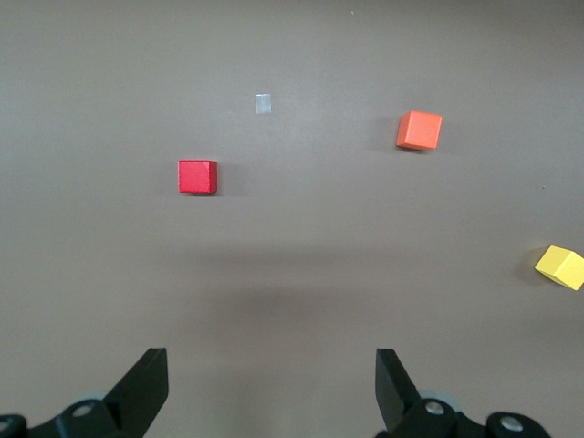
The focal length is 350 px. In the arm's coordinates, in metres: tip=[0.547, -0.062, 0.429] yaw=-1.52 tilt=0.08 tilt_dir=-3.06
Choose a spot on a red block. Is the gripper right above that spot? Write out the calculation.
Red block: pixel (197, 173)
Where the gripper would land: (288, 216)
Gap right in the picture ≈ -0.134 m
Gap up in the picture ≈ 0.075 m
Picture right, in the arm's axes = (cos(yaw), sin(yaw)) = (cos(-1.52), sin(-1.52)) = (0.051, -0.999)
Picture up, in the arm's axes = (-sin(yaw), cos(yaw)) = (0.999, 0.051)
Move = gap right × picture right + gap up × picture up = -0.134 × (0.051, -0.999) + 0.075 × (0.999, 0.051) = (0.068, 0.138) m
New position = tip + move = (0.547, -0.062) + (0.068, 0.138) = (0.615, 0.076) m
Length of the move = √(0.068² + 0.138²) = 0.154 m
Lined up (within 0.02 m)? 0.154 ≥ 0.02, so no
